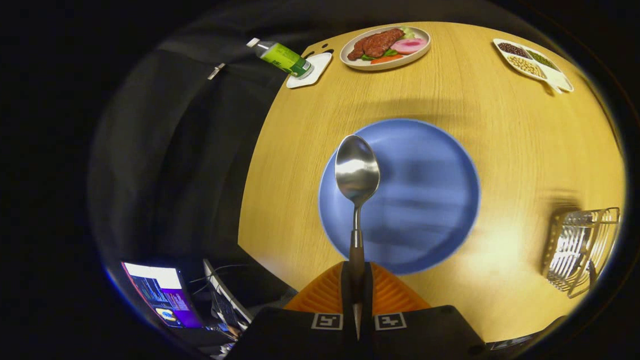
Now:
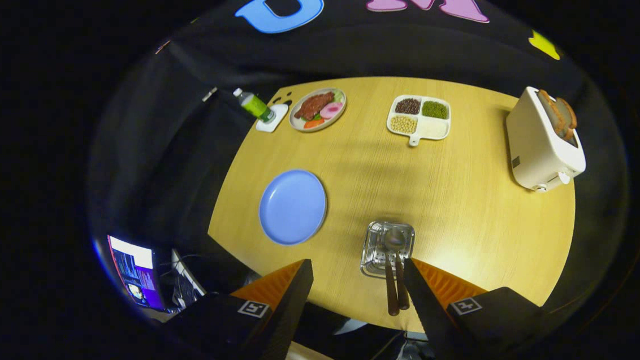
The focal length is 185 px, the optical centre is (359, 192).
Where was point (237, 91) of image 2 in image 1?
[252, 41]
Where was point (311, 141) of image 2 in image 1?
[392, 81]
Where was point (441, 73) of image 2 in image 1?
out of view
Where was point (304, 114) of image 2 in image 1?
[366, 51]
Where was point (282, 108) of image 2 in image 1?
[322, 57]
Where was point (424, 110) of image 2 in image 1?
[534, 57]
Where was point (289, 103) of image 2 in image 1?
[330, 51]
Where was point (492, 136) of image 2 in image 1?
out of view
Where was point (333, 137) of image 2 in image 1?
[431, 71]
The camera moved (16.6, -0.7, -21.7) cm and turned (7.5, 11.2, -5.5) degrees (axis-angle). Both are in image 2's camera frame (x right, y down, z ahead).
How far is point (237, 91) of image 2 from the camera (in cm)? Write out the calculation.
Match in image 1: (252, 41)
Lens distortion: too large to triangulate
Estimated depth ≈ 44.1 cm
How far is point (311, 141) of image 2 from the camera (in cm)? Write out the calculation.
Match in image 1: (392, 81)
Lens distortion: too large to triangulate
Estimated depth ≈ 51.6 cm
